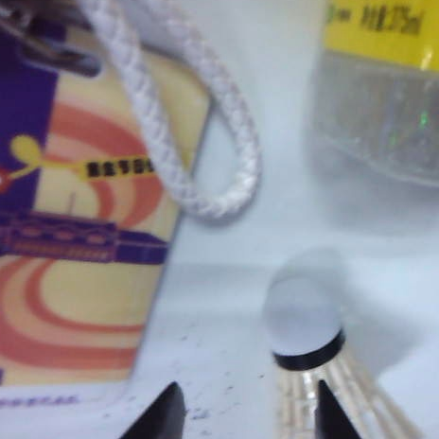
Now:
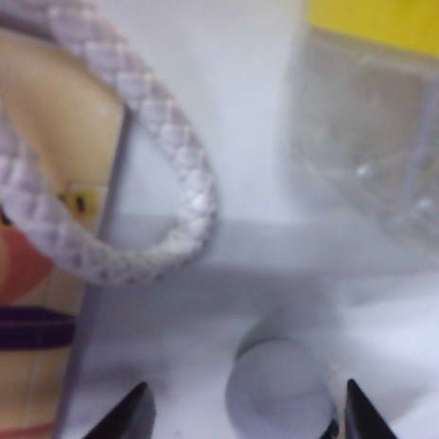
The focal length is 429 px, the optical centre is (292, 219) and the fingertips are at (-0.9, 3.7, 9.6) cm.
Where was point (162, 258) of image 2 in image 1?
[227, 201]
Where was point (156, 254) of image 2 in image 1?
[223, 198]
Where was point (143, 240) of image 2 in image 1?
[214, 190]
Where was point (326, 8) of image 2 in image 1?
[336, 36]
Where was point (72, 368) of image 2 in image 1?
[161, 283]
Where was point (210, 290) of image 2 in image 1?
[254, 234]
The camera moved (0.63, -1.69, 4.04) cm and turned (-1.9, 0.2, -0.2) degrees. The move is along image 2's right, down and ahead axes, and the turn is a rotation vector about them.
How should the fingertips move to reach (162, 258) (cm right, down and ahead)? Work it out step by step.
In image 1: (227, 201)
Lens distortion: small
Corrected for the turn = (227, 201) rotated by (1.9, -0.2, 0.2) degrees = (225, 186)
Shift in y = 186 - 258 = -72 px
Pixels from centre = 186 - 219 = -33 px
Depth = (focal length * move down - pixels from centre * move ahead) / shift = (429 * (-1.69) - (-33) * 4.04) / (-72) = (-725.01 - (-133.32)) / (-72) = -591.69 / (-72) = 8.2 cm
Right of the camera = (x - centre x) * depth / focal length = (162 - 292) * 8.2 / 429 = -2.5 cm
Down from the camera = (y - centre y) * depth / focal length = (258 - 219) * 8.2 / 429 = 0.7 cm
From the fingertips = (right, down, depth) - fingertips = (-2.5, 0.7, 8.2) - (-0.9, 3.7, 9.6) = (-1.6, -3.0, -1.4) cm
Between the fingers? no
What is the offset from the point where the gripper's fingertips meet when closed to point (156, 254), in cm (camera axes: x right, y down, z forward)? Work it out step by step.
In image 1: (223, 198)
Lens distortion: small
Corrected for the turn = (223, 198) rotated by (1.9, -0.2, 0.2) degrees = (221, 183)
Shift in y = 183 - 254 = -71 px
Pixels from centre = 183 - 219 = -36 px
Depth = (focal length * move down - pixels from centre * move ahead) / shift = (429 * (-1.69) - (-36) * 4.04) / (-71) = (-725.01 - (-145.44)) / (-71) = -579.57 / (-71) = 8.2 cm
Right of the camera = (x - centre x) * depth / focal length = (156 - 292) * 8.2 / 429 = -2.6 cm
Down from the camera = (y - centre y) * depth / focal length = (254 - 219) * 8.2 / 429 = 0.7 cm
From the fingertips = (right, down, depth) - fingertips = (-2.6, 0.7, 8.2) - (-0.9, 3.7, 9.6) = (-1.7, -3.0, -1.4) cm
Between the fingers? no
